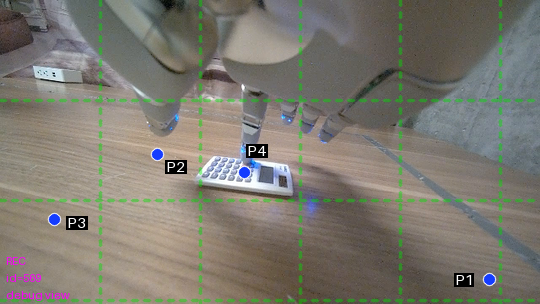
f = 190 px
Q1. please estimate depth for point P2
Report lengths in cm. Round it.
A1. 21 cm

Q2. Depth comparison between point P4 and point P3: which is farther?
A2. point P4

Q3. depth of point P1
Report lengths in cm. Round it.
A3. 10 cm

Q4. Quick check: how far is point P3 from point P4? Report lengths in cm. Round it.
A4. 12 cm

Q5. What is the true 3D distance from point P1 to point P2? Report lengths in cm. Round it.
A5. 27 cm

